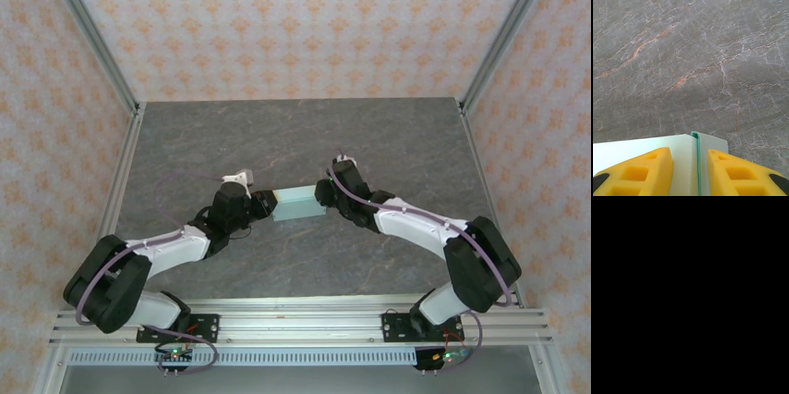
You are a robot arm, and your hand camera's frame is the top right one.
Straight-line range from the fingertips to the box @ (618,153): five centimetres.
